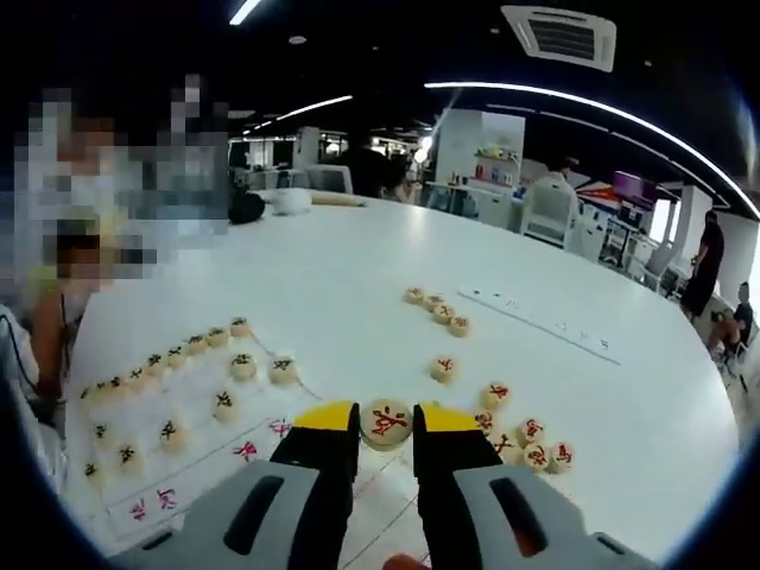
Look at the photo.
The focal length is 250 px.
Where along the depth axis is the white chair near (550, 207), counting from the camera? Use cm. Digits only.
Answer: 188.9
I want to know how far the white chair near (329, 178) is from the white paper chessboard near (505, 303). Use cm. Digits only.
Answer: 145.1
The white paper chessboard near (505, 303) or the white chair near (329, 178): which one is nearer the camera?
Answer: white paper chessboard
